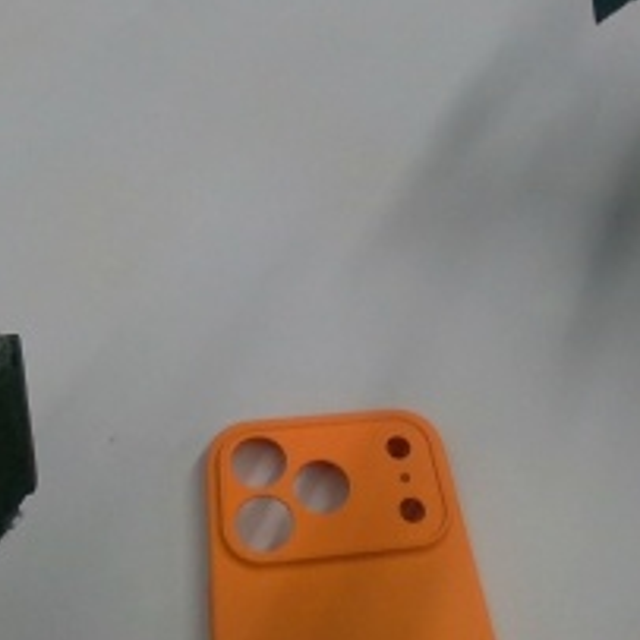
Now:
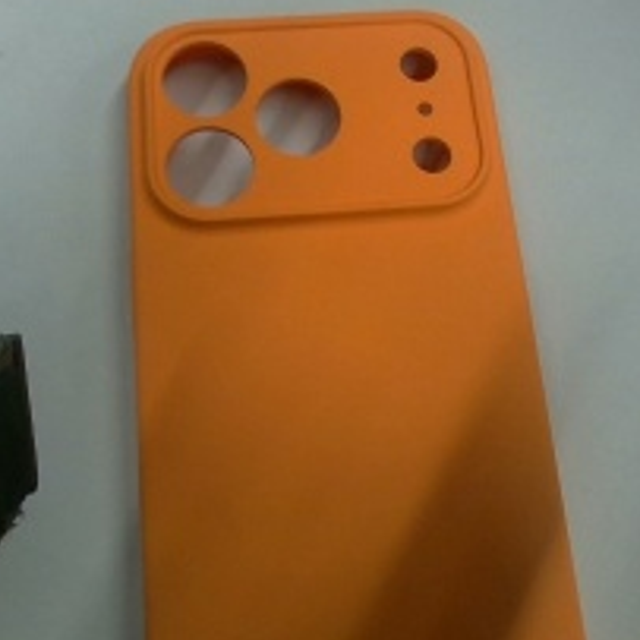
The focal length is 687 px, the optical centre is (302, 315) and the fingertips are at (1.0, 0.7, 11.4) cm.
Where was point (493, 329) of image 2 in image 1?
[465, 639]
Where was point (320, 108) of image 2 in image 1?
[335, 480]
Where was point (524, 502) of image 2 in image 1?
out of view
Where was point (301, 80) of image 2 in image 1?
[321, 460]
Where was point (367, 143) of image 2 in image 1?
[368, 503]
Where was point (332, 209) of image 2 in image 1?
[347, 552]
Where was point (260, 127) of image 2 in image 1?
[296, 494]
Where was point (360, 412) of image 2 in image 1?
out of view
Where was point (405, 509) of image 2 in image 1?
out of view
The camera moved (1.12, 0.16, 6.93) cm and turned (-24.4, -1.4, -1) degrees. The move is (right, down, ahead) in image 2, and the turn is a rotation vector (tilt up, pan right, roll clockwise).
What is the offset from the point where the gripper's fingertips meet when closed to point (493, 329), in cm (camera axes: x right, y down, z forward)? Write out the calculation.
In image 1: (465, 639)
Lens distortion: small
With the camera's turn undone = (465, 639) rotated by (24.4, 1.4, 1) degrees = (464, 329)
Parallax in x = 464 - 493 = -29 px
Pixels from centre = 464 - 302 = 162 px
Depth = (focal length * move right - pixels from centre * move ahead) / parallax = (687 * 1.12 - 162 * 6.93) / (-29) = (769.44 - 1122.66) / (-29) = -353.22 / (-29) = 12.2 cm
Right of the camera = (x - centre x) * depth / focal length = (493 - 302) * 12.2 / 687 = 3.4 cm
Down from the camera = (y - centre y) * depth / focal length = (329 - 315) * 12.2 / 687 = 0.2 cm
Offset = (right, down, depth) - fingertips = (3.4, 0.2, 12.2) - (1.0, 0.7, 11.4) = (2.4, -0.5, 0.8) cm
Would the fingertips close on that exact spot? maybe
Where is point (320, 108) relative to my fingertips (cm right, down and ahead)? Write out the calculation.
In image 1: (335, 480)
Lens distortion: small
With the camera's turn undone = (335, 480) rotated by (24.4, 1.4, 1) degrees = (351, 183)
Parallax in y = 183 - 108 = 75 px
Pixels from centre = 183 - 315 = -132 px
Depth = (focal length * move down - pixels from centre * move ahead) / parallax = (687 * 0.16 - (-132) * 6.93) / 75 = (109.92 - (-914.76)) / 75 = 1024.68 / 75 = 13.7 cm
Right of the camera = (x - centre x) * depth / focal length = (320 - 302) * 13.7 / 687 = 0.4 cm
Down from the camera = (y - centre y) * depth / focal length = (108 - 315) * 13.7 / 687 = -4.1 cm
Offset = (right, down, depth) - fingertips = (0.4, -4.1, 13.7) - (1.0, 0.7, 11.4) = (-0.6, -4.8, 2.3) cm
Would the fingertips close on that exact spot? no
